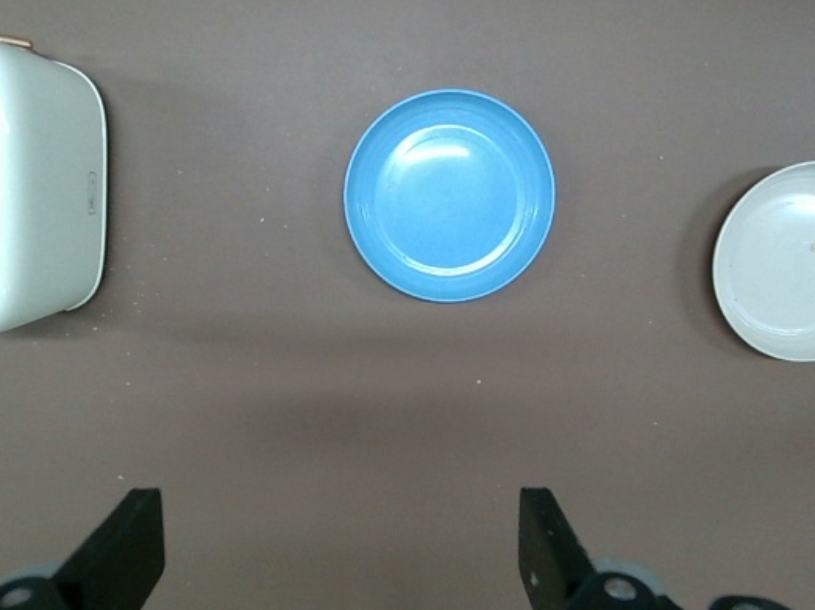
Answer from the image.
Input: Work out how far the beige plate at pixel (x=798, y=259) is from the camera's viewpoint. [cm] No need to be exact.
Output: Somewhere near 61 cm.
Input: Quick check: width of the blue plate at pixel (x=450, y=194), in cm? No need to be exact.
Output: About 20 cm, judging by the image.
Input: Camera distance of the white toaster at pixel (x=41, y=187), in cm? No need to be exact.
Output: Somewhere near 46 cm.
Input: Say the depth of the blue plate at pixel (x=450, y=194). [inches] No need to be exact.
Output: Estimated at 23 in.
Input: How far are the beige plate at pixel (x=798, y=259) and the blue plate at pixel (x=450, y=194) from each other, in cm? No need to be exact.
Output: 36 cm
